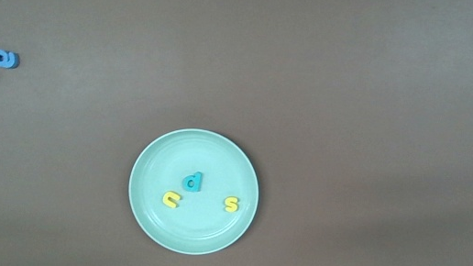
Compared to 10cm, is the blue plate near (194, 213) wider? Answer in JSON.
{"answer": true}
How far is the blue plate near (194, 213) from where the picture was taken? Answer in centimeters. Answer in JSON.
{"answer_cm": 57.3}
